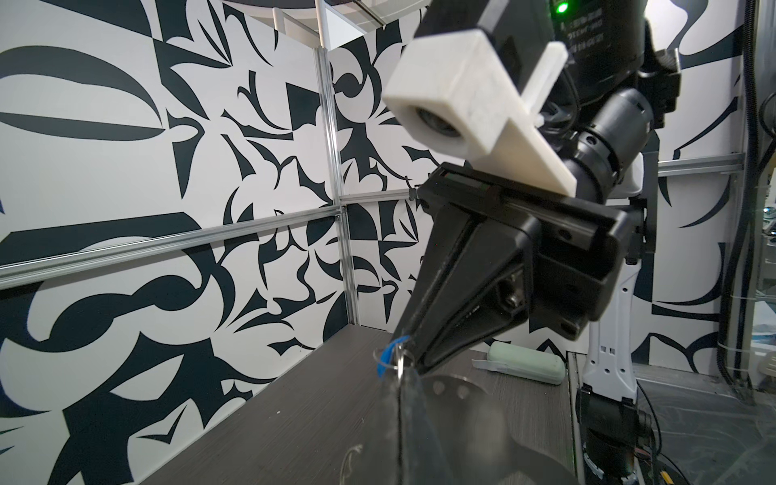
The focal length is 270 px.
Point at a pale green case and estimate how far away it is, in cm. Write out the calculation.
Location: (524, 361)
Edges: (517, 376), (524, 347)
Span in pixels = sqrt((524 - 517)^2 + (376 - 347)^2) = 30 px
Real span: about 7.0 cm
Depth = focal length * real span / span in pixels = 270 * 7.0 / 30 = 63.0 cm
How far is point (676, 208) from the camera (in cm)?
58.2
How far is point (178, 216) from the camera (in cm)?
59.6
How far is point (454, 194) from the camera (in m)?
0.139
